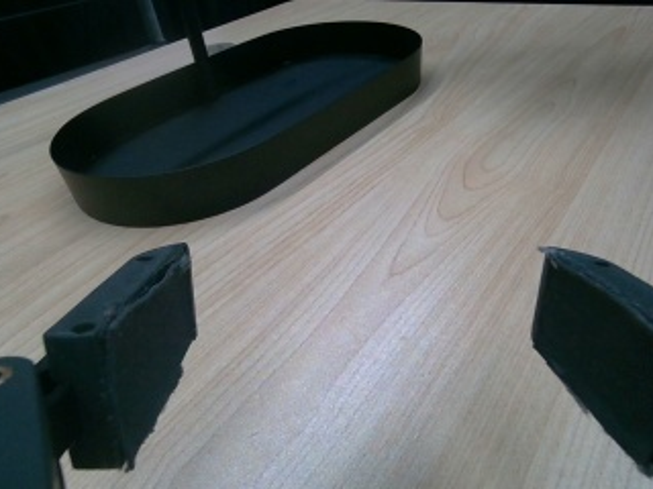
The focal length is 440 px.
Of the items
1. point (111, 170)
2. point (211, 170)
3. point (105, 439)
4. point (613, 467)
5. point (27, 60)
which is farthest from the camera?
point (27, 60)

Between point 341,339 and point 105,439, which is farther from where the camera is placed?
point 341,339

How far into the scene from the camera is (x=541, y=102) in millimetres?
305

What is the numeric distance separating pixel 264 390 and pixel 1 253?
175 mm

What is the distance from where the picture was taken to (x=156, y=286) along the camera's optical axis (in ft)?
0.25

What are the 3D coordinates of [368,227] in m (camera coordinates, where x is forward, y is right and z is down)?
(0.215, 0.020, -0.008)

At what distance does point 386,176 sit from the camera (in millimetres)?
250

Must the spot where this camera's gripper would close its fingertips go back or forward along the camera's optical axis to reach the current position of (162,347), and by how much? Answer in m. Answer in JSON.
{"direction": "back", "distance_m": 0.035}

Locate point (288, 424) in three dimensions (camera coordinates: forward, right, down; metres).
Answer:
(0.139, -0.012, 0.057)

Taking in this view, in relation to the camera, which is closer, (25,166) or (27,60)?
(25,166)

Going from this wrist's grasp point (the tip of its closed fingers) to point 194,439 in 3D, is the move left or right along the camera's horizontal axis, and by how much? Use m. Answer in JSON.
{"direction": "left", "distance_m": 0.050}

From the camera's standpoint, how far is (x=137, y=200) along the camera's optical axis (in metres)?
0.23

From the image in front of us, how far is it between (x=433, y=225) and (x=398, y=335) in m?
0.07

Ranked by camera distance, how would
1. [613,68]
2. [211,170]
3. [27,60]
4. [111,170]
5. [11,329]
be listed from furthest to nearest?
1. [27,60]
2. [613,68]
3. [111,170]
4. [211,170]
5. [11,329]

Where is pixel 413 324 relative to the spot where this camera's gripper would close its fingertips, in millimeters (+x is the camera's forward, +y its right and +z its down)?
(52, 24, 23)

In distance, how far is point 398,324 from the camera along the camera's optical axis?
0.17 m

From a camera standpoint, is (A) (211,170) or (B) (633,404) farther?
(A) (211,170)

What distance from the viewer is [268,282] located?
0.630 ft

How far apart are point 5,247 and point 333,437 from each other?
0.683ft

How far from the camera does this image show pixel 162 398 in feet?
0.26

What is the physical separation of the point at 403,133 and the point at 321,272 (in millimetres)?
137

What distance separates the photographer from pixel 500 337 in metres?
0.16

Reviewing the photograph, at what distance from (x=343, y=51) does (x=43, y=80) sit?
4.000 ft

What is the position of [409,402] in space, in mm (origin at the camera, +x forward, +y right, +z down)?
(142, 26, 51)

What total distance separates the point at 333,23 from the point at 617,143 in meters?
0.27

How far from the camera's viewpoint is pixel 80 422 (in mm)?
64

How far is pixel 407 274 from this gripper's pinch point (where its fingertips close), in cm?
7.8
